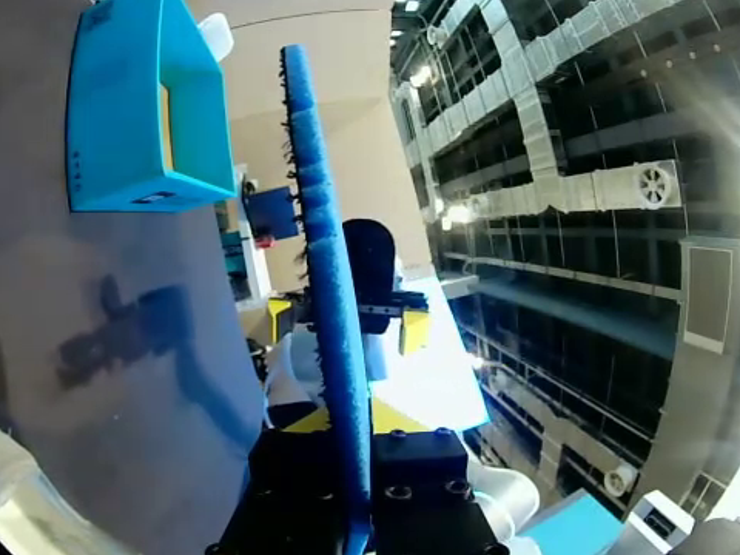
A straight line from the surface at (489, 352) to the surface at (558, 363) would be 5.7 feet long.
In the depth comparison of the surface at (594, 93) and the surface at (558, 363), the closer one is the surface at (594, 93).
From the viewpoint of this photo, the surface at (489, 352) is 20.6 feet away.
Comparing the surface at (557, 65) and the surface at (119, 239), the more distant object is the surface at (557, 65).
